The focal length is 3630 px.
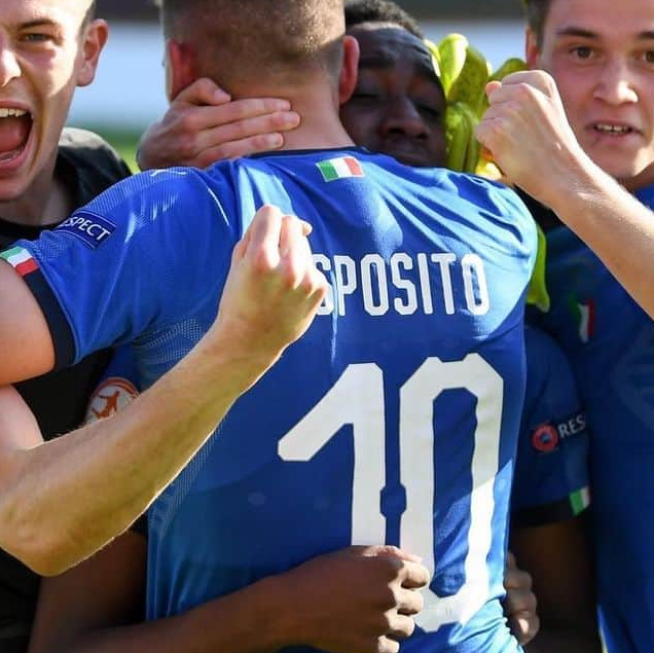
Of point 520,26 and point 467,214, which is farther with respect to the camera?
point 520,26

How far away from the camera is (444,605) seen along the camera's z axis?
528 centimetres

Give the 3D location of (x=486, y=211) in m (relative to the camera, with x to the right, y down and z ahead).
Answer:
(0.24, -0.17, 5.50)

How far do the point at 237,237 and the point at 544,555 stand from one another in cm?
157

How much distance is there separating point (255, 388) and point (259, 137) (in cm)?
54

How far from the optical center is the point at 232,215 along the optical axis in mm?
5081

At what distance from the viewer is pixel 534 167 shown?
17.9ft

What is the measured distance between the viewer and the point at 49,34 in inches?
235

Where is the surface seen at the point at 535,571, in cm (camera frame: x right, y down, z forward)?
(37, 43, 642)

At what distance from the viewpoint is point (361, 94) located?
6.41 meters

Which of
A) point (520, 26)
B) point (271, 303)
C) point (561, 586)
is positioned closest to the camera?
point (271, 303)

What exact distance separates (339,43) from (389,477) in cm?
86

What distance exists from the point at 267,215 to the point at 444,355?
2.92 ft

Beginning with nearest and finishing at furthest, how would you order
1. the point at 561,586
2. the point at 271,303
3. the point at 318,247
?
the point at 271,303 < the point at 318,247 < the point at 561,586

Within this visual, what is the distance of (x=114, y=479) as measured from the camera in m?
4.60

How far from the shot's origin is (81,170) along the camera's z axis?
661 centimetres

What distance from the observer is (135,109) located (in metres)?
46.3

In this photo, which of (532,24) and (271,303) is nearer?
(271,303)

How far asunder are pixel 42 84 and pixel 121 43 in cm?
4323

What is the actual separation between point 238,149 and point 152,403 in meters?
0.94

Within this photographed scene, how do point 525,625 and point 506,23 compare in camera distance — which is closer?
point 525,625

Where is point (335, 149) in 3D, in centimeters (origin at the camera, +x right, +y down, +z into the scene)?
(1, -27, 546)

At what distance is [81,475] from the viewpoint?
4.62 m
